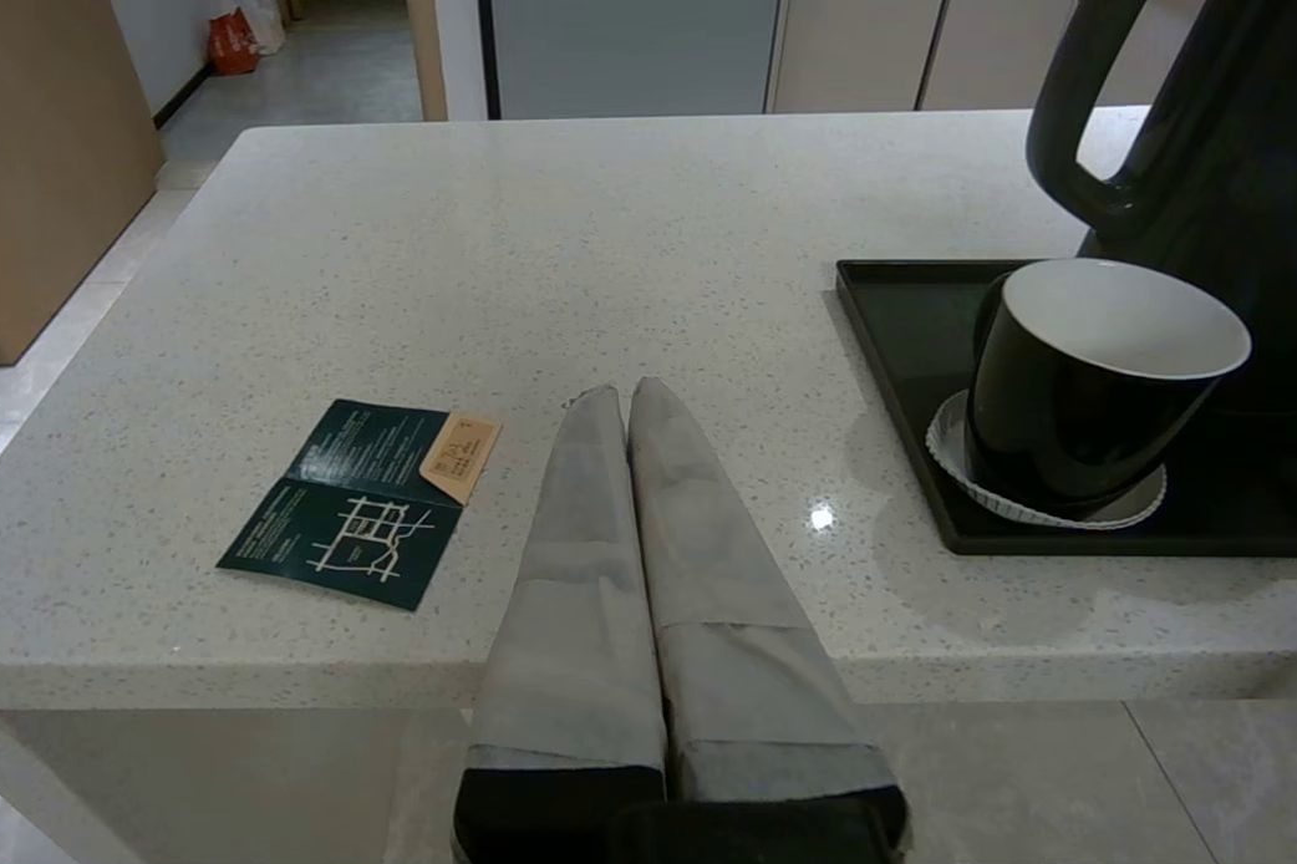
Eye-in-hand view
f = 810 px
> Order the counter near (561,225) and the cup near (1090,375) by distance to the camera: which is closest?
The nearer one is the cup.
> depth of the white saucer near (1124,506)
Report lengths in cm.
Approximately 36.3 centimetres.
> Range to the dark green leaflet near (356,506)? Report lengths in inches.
The dark green leaflet near (356,506) sits about 15.4 inches away.
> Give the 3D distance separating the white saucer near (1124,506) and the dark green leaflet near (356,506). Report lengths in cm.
Best guess: 35.5 centimetres.
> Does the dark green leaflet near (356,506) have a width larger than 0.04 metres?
Yes
